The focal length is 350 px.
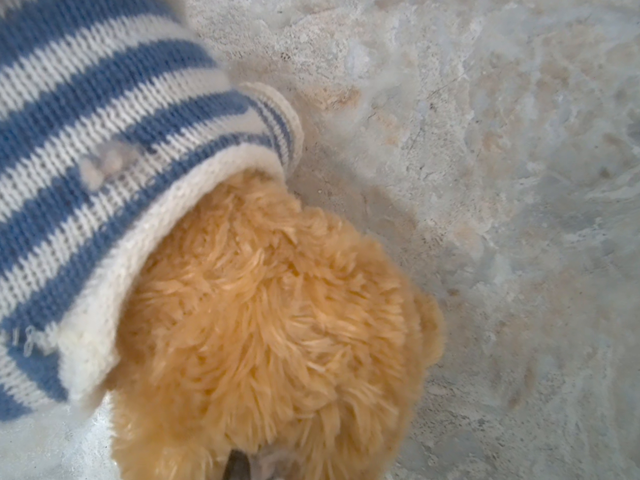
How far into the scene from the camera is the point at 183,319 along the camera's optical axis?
8.4cm

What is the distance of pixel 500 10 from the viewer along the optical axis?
233mm

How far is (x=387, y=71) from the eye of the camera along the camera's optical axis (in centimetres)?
22.2

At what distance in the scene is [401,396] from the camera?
0.327 feet

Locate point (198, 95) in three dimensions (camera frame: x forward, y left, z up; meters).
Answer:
(0.091, 0.033, 0.036)

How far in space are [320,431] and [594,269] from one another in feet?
0.591

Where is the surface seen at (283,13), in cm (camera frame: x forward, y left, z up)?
(22.6, 2.5, 13.1)

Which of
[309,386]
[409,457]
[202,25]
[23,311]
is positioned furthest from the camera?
[202,25]

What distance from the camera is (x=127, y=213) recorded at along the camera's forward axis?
0.242 feet

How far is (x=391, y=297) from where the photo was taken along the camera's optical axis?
110 mm

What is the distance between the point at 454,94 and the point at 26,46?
8.17 inches

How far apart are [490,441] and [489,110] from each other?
6.34 inches

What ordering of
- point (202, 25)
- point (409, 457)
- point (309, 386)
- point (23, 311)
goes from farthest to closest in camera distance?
1. point (202, 25)
2. point (409, 457)
3. point (309, 386)
4. point (23, 311)

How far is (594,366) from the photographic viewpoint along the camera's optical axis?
0.197 meters

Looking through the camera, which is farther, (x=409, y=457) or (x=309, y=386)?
(x=409, y=457)

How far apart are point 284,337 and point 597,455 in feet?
0.599

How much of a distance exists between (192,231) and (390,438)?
0.075m

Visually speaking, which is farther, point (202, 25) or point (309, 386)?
point (202, 25)

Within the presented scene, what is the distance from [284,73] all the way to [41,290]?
187mm

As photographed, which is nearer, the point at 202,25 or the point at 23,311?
the point at 23,311

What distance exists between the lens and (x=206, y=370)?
3.31 inches

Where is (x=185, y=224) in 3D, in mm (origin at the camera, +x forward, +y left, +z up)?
(87, 36, 4)

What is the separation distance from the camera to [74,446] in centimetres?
16.6
